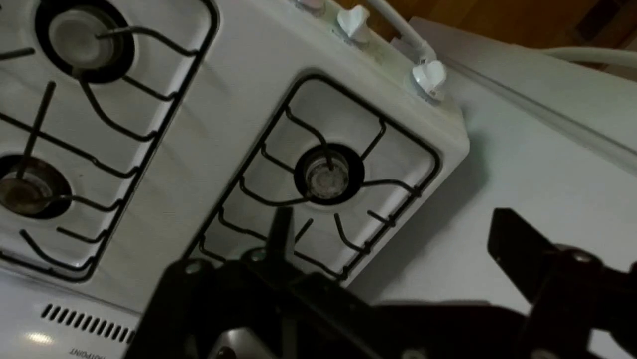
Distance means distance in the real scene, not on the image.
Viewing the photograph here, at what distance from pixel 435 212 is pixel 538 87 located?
25.5cm

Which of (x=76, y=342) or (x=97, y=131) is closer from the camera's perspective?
(x=97, y=131)

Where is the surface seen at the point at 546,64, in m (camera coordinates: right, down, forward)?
(0.367, -0.190, 0.593)

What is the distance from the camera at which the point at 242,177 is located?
482 mm

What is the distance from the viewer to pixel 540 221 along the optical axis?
1.508ft

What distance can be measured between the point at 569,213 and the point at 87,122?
579mm

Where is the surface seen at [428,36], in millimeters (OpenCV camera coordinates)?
(318, -426, 1072)

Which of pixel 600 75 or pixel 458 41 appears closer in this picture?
pixel 600 75

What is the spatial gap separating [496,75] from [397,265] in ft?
1.321

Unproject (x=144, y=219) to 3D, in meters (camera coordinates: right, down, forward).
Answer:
(-0.242, 0.052, 0.502)

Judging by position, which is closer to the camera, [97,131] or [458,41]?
[97,131]

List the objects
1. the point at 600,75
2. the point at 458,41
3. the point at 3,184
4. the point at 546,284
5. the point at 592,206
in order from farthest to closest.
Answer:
the point at 458,41 → the point at 600,75 → the point at 3,184 → the point at 592,206 → the point at 546,284

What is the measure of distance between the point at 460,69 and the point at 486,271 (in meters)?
0.502

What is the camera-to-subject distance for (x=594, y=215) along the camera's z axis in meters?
0.408

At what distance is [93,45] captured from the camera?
392mm

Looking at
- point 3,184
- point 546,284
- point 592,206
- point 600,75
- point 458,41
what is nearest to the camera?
point 546,284

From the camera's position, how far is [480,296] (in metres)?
0.483

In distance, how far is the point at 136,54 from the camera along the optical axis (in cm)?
40.3

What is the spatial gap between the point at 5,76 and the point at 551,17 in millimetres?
1631

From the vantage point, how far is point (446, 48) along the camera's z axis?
3.055 feet

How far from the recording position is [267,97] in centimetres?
43.5

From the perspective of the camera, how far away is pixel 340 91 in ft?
1.447

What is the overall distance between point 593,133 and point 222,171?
47.2 centimetres
